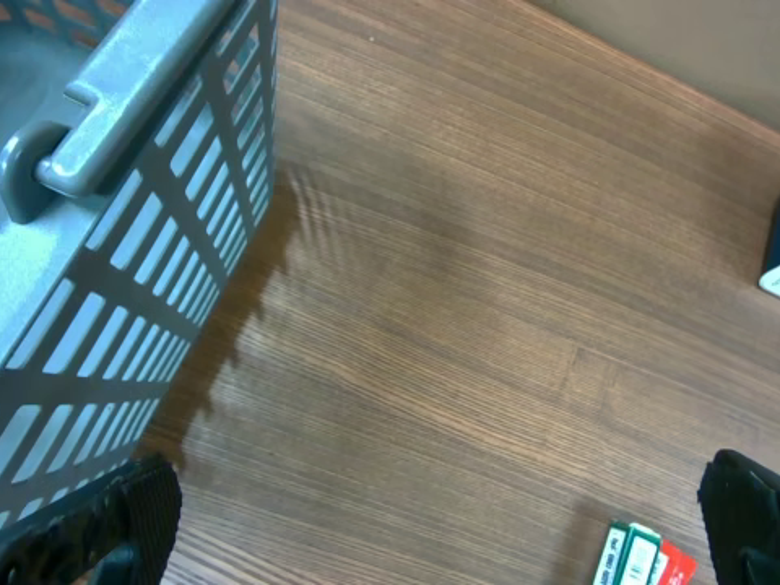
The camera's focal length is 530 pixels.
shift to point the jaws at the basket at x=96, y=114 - Left 0.070 m, then up 0.058 m.
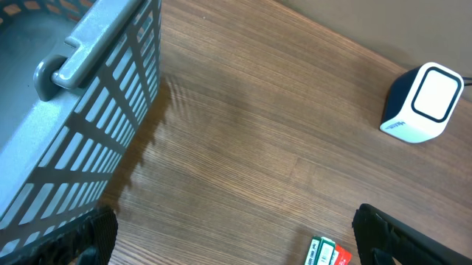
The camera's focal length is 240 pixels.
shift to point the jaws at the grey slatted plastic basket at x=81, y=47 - Left 0.077 m, then up 0.059 m.
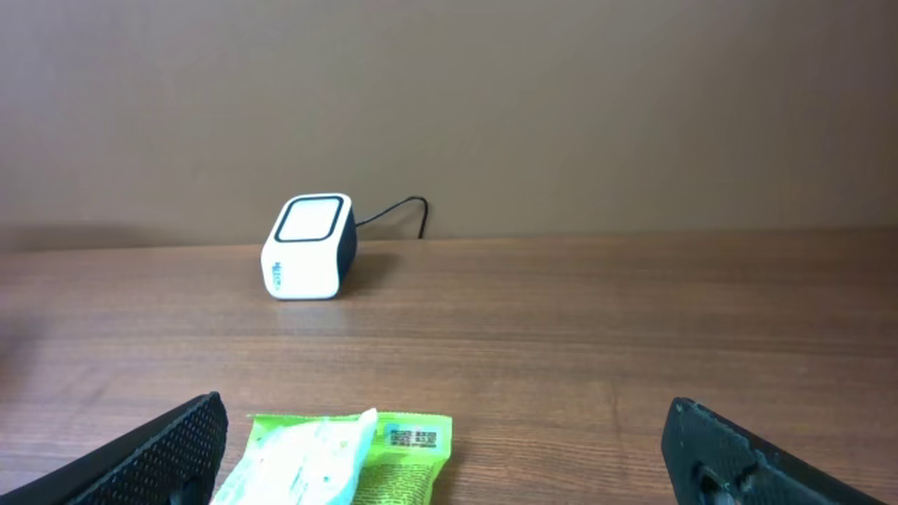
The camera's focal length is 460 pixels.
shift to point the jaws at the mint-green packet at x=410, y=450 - Left 0.023 m, then down 0.170 m.
